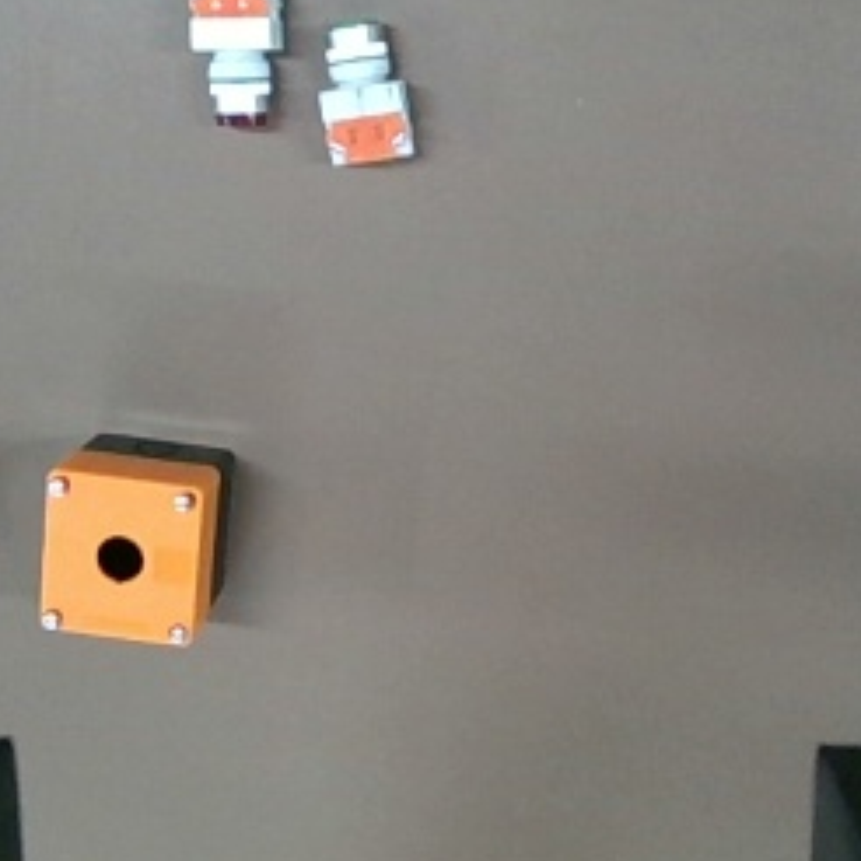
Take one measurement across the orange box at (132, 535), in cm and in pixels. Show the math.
True size ≈ 8.5 cm
Endpoints: (125, 638), (138, 453)
Size in the image = √((138 - 125)² + (638 - 453)²) = 185 px
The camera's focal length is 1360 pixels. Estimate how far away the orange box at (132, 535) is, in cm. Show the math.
Distance from the camera = focal length × true size / size in the image = 1360 × 8.5 / 185 = 62.5 cm
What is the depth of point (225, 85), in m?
0.607
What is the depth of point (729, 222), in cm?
64.0
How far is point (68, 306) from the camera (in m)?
0.655
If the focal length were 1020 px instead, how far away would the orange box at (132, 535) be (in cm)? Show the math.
Distance from the camera = focal length × true size / size in the image = 1020 × 8.5 / 185 = 46.9 cm
